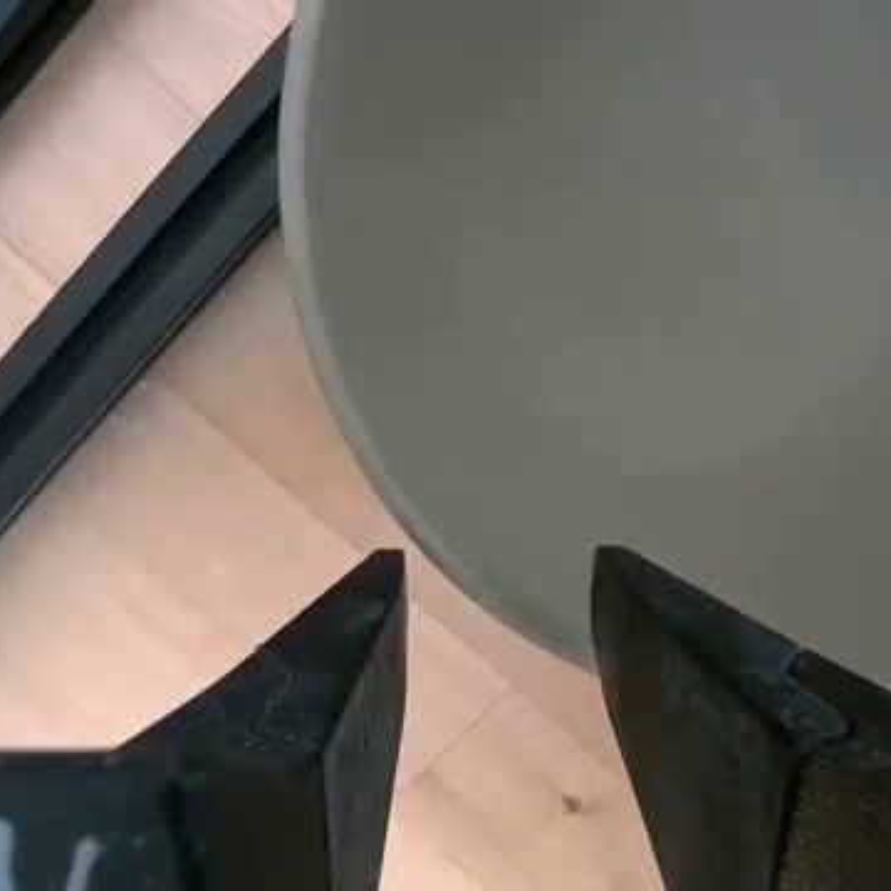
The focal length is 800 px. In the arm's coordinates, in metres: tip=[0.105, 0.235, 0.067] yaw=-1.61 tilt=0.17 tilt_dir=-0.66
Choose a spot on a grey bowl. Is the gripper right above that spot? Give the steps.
Grey bowl: pixel (748, 322)
Spot straight below the gripper: (494, 573)
Gap right in the image ≈ 0.058 m
Gap up in the image ≈ 0.033 m
Image right, in the arm's axes = (cos(yaw), sin(yaw)) = (cos(-1.61), sin(-1.61)) = (-0.039, -0.999)
Image up, in the arm's axes = (-sin(yaw), cos(yaw)) = (0.999, -0.039)
Move = gap right · image right + gap up · image up = 0.058 · (-0.039, -0.999) + 0.033 · (0.999, -0.039) = (0.031, -0.059) m
Target = tip + move = (0.105, 0.235) + (0.031, -0.059) = (0.136, 0.176) m
Distance to move = √(0.031² + (-0.059)²) = 0.067 m
Lined up (within 0.02 m)? 0.067 ≥ 0.02, so no
